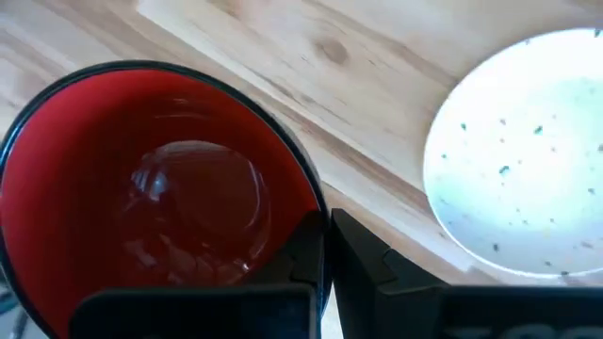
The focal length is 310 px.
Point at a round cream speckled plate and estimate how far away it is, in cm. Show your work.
Position in the image: (513, 151)
Edge pixels: (513, 45), (513, 271)
Size in the image = 271 - 45 = 226 px
Physical size: about 20.3 cm
Depth = focal length * physical size / size in the image = 310 * 20.3 / 226 = 27.8 cm
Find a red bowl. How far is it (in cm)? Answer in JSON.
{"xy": [162, 187], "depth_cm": 13.8}
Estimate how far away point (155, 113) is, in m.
0.12
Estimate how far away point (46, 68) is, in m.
0.35
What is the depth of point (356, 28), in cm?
26.7
